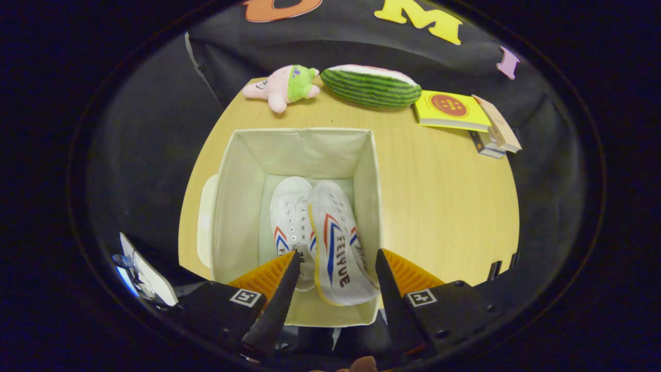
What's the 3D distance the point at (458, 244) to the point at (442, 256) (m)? approx. 0.05 meters
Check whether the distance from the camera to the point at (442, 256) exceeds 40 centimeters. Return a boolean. false
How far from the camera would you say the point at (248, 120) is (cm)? approx. 31 centimeters
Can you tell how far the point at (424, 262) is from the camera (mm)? approx. 246 millimeters
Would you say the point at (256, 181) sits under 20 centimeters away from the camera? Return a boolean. false
